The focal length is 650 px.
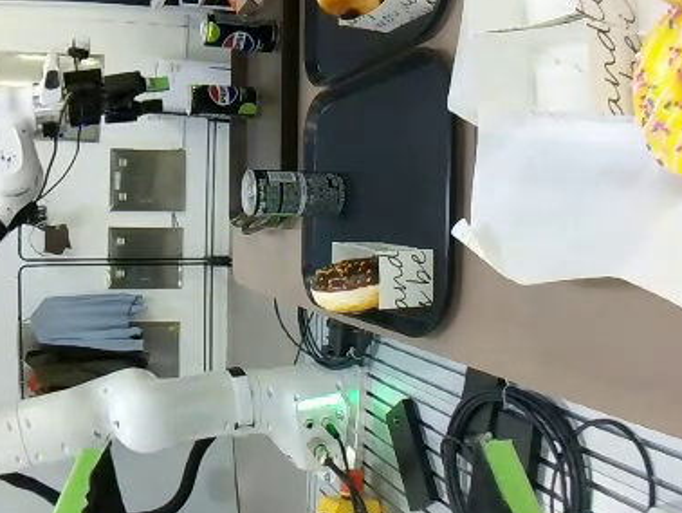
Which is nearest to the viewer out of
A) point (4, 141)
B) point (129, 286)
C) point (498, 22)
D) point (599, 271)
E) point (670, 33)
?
point (670, 33)

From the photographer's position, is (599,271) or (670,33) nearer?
(670,33)

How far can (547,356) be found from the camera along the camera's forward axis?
447mm

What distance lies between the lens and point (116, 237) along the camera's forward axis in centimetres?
401.6

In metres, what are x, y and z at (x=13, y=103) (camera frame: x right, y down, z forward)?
(-0.500, -0.240, 0.900)

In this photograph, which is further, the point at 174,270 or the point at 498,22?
the point at 174,270

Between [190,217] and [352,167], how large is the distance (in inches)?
141.93

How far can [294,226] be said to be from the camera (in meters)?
0.899

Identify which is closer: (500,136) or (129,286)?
(500,136)

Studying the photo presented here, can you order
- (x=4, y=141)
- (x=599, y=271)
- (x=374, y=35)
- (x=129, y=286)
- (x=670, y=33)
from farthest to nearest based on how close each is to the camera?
1. (x=129, y=286)
2. (x=4, y=141)
3. (x=374, y=35)
4. (x=599, y=271)
5. (x=670, y=33)

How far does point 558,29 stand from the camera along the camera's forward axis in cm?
37.2

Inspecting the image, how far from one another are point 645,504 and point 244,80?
0.913 metres

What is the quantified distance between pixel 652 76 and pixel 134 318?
407.0 cm

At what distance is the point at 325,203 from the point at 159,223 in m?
3.551

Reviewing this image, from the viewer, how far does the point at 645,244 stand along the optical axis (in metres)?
0.327

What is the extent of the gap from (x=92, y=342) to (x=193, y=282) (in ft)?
2.531

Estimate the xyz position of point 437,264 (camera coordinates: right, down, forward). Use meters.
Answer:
(0.085, 0.007, 0.571)

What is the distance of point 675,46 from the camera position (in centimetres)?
28.8

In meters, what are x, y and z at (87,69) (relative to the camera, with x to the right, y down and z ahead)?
(-0.401, -0.303, 0.964)

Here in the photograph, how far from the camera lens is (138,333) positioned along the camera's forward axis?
403.9 cm

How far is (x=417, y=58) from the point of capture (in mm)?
601

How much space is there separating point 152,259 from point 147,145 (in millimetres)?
746

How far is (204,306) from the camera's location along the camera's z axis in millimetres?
4241
